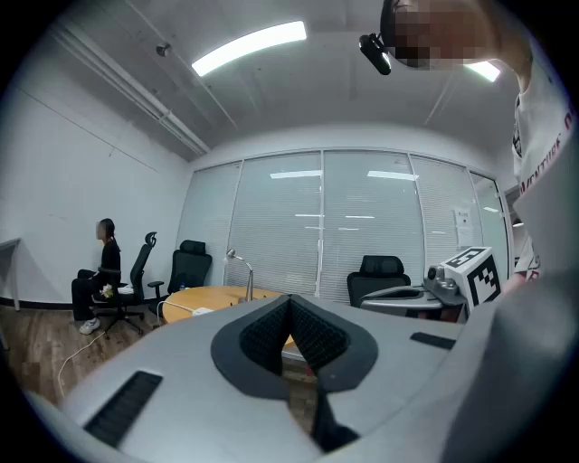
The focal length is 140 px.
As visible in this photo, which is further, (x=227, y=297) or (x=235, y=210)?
(x=235, y=210)

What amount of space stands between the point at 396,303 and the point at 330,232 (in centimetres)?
121.6

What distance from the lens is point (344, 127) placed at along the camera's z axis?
1497mm

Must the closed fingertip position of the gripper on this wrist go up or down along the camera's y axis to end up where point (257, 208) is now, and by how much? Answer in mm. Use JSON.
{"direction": "up", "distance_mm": 300}

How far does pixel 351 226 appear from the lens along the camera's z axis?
4.143 feet

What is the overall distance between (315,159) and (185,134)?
203.9 centimetres

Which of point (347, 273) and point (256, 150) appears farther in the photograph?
point (256, 150)

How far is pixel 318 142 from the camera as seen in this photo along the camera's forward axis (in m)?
1.538

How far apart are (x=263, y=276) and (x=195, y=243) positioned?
1011 millimetres

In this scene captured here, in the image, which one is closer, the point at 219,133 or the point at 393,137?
the point at 393,137

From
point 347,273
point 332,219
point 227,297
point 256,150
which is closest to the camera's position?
point 227,297

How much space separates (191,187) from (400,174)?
3.037 m

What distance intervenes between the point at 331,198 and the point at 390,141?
115.3 cm

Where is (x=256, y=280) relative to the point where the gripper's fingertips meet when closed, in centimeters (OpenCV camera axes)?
(-34.9, 50.9, 130.1)

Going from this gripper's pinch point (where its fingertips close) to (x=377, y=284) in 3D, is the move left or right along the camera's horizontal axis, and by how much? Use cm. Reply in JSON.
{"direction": "right", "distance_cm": 70.4}

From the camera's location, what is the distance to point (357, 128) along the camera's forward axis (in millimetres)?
1444

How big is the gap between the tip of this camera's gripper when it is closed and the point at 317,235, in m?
1.257

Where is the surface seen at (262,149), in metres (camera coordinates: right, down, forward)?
(-0.351, -1.120, 1.739)

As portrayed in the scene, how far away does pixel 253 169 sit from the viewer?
1.713 meters

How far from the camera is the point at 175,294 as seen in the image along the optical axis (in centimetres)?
75.4

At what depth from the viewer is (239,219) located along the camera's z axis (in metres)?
1.614

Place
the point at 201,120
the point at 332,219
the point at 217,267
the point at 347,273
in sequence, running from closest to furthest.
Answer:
the point at 347,273
the point at 332,219
the point at 217,267
the point at 201,120

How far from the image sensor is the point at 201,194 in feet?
6.236

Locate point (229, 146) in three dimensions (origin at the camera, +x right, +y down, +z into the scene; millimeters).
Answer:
(-964, -1361, 1949)

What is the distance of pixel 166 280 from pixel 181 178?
5.937 feet

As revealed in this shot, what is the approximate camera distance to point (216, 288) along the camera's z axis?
43.22 inches

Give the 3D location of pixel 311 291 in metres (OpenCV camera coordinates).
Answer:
(0.231, 0.607, 1.244)
